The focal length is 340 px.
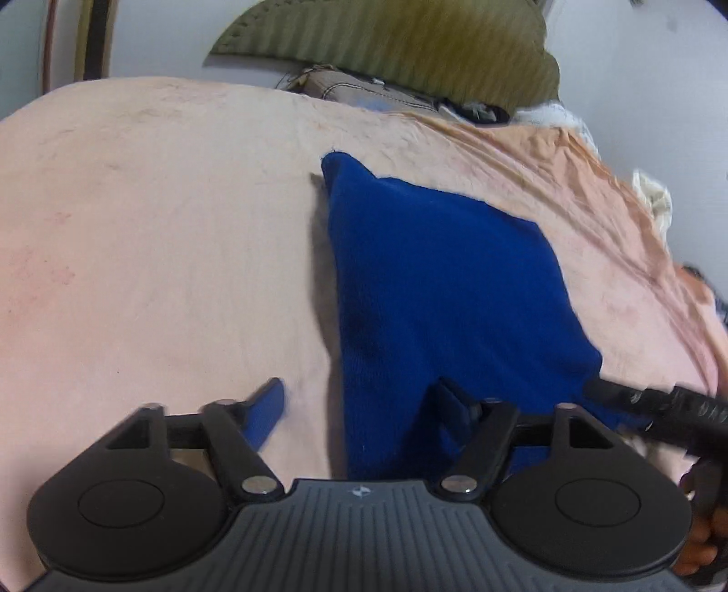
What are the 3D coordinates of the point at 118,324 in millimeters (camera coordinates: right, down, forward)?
(-126, 11, 145)

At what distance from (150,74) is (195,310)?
1366 millimetres

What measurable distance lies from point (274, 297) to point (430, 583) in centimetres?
17.5

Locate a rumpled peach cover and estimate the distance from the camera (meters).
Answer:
(614, 205), 0.608 meters

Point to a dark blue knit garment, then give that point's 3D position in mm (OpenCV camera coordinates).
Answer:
(436, 283), at (46, -12, 198)

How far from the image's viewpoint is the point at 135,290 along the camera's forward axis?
0.163 metres

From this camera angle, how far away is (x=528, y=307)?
8.58 inches

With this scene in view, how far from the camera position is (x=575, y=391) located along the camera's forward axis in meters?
0.185

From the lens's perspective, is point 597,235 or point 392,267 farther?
point 597,235

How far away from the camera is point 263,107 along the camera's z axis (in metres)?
0.441

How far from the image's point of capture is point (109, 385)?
0.123m

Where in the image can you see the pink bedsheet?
(159,254)

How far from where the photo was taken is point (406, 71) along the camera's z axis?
4.078 ft

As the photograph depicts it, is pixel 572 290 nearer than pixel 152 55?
Yes

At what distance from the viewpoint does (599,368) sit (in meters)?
0.200

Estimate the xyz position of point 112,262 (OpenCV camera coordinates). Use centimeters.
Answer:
(-15.2, -2.5, 16.8)

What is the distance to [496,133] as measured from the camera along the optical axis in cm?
70.1

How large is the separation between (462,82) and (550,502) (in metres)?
1.760

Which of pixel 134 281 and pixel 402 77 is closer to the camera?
pixel 134 281

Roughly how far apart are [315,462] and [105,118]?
46.2cm

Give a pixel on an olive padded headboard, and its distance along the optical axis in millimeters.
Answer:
[409, 41], 1124 millimeters
